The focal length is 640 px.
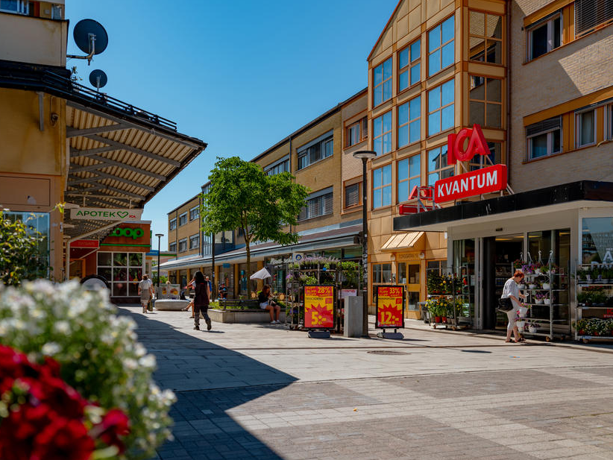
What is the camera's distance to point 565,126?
19864 mm

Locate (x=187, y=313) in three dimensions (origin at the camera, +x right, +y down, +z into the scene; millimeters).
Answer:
(-5374, 3773, 28782)

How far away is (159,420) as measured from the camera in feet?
6.75

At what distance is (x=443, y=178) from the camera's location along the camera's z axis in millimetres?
23497

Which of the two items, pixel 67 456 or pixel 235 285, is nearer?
pixel 67 456

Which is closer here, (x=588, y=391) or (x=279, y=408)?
(x=279, y=408)

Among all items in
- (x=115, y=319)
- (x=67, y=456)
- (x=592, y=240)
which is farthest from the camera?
(x=592, y=240)

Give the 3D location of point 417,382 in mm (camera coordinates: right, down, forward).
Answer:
(1576, 2175, 9073)

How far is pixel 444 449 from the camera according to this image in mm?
5564

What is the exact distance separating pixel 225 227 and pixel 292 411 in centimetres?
2088

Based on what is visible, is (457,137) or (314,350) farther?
(457,137)

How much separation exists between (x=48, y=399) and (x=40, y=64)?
408 inches

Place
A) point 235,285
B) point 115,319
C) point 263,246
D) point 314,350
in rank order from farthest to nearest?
1. point 235,285
2. point 263,246
3. point 314,350
4. point 115,319

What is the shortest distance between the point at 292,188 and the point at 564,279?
15.9 metres

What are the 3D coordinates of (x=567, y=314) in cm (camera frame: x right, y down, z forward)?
(668, 217, 1630)

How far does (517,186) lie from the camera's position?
71.9 feet

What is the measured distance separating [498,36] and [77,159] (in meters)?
15.8

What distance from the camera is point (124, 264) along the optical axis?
37786 mm

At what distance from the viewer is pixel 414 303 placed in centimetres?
2549

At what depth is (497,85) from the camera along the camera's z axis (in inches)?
919

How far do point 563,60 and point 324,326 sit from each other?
11335mm

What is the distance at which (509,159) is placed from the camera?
22.6 metres

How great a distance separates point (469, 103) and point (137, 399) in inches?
887
